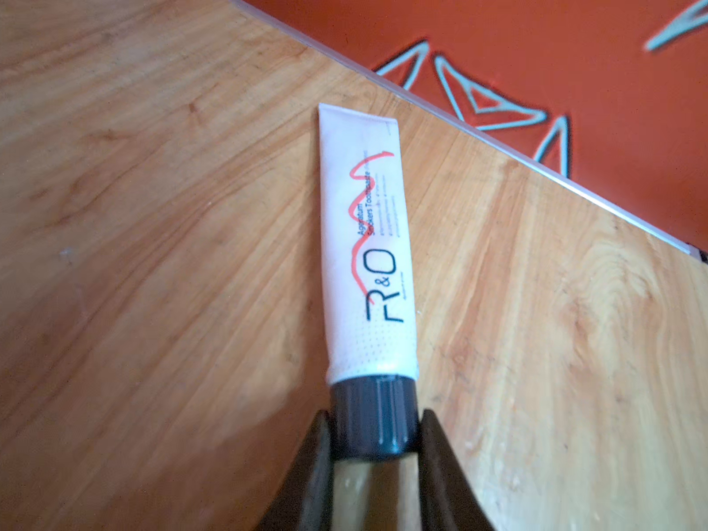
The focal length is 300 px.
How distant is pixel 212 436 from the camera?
0.10m

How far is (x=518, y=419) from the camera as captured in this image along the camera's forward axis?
116 mm

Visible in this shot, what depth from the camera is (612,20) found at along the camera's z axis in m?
0.19

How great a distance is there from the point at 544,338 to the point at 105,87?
0.807 feet

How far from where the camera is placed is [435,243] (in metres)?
0.15

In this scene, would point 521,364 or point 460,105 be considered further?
point 460,105

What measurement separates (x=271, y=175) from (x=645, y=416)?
0.20 metres

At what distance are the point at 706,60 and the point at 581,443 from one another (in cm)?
25.6

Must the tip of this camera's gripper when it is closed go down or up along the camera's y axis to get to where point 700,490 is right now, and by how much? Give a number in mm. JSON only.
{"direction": "down", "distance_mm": 39}

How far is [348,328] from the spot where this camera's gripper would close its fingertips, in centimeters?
3.0

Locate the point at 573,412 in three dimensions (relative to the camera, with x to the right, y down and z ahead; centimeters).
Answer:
(9.4, 5.9, 12.2)

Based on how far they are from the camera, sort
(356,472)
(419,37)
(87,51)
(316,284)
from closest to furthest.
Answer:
(356,472) → (316,284) → (87,51) → (419,37)

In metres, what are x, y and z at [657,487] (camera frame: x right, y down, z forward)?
(0.123, 0.084, 0.114)

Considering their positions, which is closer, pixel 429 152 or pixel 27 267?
pixel 27 267

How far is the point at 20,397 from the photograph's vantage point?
0.303 feet

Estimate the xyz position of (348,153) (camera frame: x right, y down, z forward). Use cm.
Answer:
(-0.2, -5.3, 14.9)

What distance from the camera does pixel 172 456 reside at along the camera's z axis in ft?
0.30

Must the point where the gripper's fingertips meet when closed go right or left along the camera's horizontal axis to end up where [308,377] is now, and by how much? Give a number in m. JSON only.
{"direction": "left", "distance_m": 0.022}

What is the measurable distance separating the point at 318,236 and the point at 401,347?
0.06m

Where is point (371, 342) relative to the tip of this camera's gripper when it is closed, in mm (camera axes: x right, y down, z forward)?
(0, -25, 0)

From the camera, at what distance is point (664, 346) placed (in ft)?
0.49

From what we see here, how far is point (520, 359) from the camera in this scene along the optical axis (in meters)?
0.13

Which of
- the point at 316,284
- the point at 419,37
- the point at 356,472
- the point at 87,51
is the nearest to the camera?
the point at 356,472

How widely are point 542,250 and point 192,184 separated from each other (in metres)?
0.18

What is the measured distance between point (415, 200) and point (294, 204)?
66 millimetres

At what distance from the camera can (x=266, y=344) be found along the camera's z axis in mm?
112
